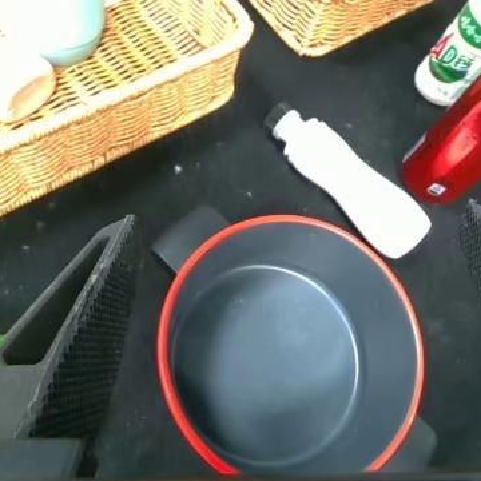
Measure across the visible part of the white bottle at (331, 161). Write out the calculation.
Physical size ≈ 14.9 cm
Endpoints: (276, 106), (414, 244)
Apparent size = √((414 − 276)² + (244 − 106)²) = 195 px
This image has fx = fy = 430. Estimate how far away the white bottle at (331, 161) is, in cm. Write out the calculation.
Distance from the camera = focal length × physical size ÷ apparent size = 430 × 14.9 ÷ 195 = 32.9 cm
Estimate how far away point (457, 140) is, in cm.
30.9
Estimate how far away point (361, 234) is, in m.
0.343
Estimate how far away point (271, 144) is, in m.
0.356
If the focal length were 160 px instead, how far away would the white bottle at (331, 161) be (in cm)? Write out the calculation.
Distance from the camera = focal length × physical size ÷ apparent size = 160 × 14.9 ÷ 195 = 12.2 cm
